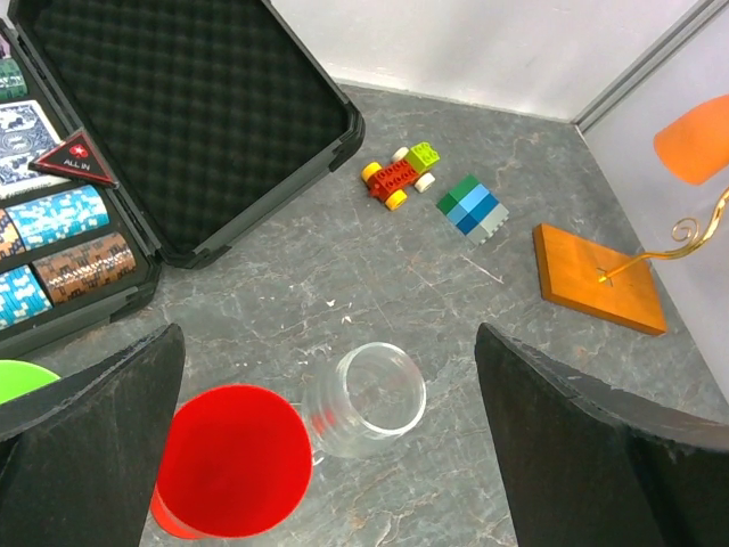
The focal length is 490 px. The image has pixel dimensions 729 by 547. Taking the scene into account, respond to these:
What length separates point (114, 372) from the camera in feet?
0.329

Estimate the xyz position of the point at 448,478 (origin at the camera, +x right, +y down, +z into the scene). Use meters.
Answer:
(0.083, 0.204, 0.493)

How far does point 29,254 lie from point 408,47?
584mm

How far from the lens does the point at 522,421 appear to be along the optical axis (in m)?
0.113

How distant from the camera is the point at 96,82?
46.4cm

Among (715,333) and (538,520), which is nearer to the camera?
(538,520)

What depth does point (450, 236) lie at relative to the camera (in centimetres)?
66.1

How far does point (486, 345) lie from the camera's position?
140 millimetres

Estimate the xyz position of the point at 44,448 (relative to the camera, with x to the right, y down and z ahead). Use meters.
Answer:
(-0.050, 0.027, 0.073)

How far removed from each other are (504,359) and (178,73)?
44.4cm

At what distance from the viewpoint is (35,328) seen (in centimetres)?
35.0

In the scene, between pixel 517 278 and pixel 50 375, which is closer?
pixel 50 375

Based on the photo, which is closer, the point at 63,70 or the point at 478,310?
the point at 63,70

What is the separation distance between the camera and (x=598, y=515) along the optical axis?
0.082 meters

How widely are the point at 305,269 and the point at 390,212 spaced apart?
0.508ft

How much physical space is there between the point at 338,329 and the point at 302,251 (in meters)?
0.099

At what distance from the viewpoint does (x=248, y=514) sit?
0.868 feet

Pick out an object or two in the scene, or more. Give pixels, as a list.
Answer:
- red glass (234,463)
- clear glass (367,399)
